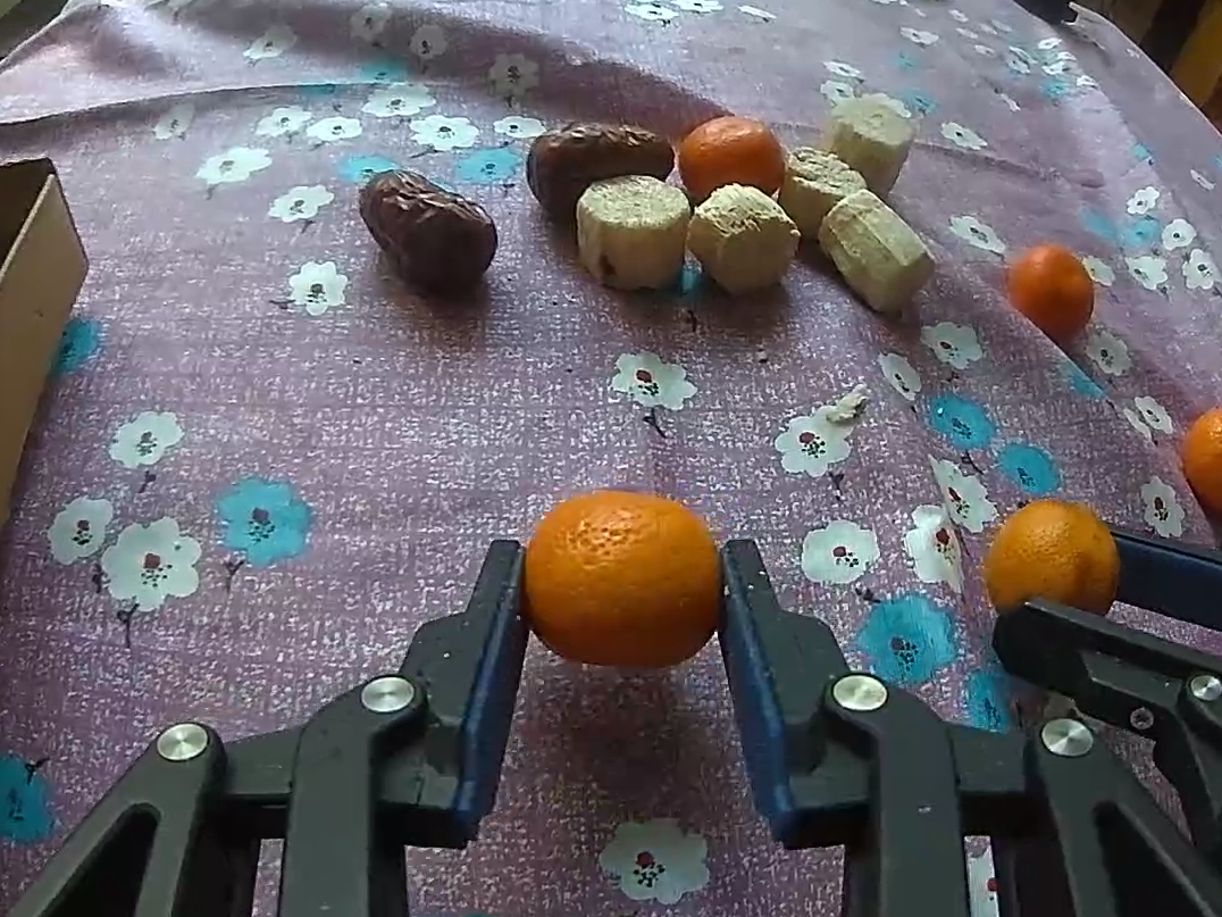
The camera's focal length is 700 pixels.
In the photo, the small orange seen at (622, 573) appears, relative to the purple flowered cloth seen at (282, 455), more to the right.
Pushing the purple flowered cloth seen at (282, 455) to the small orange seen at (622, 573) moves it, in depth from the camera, closer
